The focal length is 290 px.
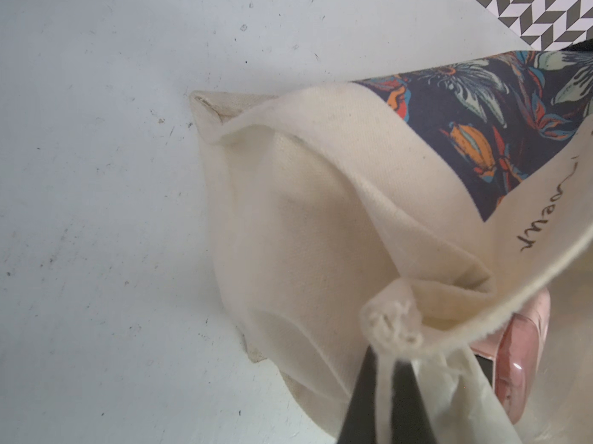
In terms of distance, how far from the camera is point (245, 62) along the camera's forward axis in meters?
0.254

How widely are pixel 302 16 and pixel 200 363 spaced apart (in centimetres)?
29.2

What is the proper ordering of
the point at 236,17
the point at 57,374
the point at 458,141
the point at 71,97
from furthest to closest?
the point at 236,17
the point at 71,97
the point at 57,374
the point at 458,141

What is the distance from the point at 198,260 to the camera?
0.203 m

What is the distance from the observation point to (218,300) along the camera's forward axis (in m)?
0.200

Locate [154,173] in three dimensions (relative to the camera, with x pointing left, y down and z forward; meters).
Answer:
(0.090, -0.030, 0.209)

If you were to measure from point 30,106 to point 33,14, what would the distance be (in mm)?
61

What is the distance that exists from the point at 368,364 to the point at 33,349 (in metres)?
0.175

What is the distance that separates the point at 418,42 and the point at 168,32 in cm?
27.4

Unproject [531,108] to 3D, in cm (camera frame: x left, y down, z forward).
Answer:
(-14.1, -6.4, 14.7)

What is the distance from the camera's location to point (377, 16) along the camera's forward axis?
310 millimetres

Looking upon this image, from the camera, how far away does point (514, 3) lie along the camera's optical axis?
34.8 centimetres

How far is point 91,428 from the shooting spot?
167 millimetres

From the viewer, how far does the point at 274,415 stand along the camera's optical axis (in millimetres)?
191

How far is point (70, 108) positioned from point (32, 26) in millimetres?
54

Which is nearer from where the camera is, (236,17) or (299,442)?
(299,442)

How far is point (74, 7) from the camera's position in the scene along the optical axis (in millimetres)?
221

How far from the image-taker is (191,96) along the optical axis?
0.225 m

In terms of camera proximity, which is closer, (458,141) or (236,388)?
(458,141)

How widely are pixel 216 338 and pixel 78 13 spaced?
0.731 feet

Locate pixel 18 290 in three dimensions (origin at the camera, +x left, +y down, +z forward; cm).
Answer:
(13.7, 3.2, 17.4)

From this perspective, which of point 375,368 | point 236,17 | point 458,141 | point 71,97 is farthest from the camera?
point 236,17

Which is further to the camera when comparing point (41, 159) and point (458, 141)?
point (41, 159)
